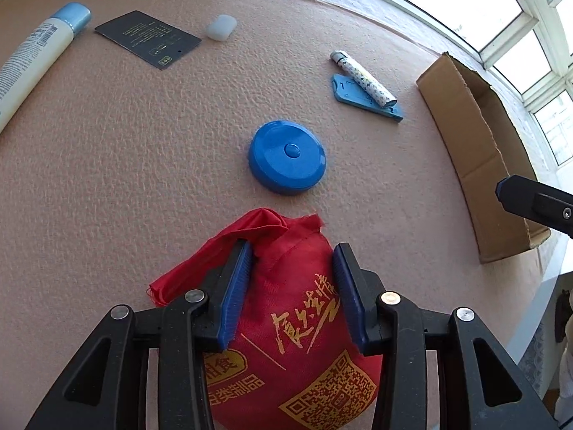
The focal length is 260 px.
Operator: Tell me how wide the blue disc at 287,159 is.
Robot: 0.049 m.
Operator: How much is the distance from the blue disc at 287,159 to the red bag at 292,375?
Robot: 0.117 m.
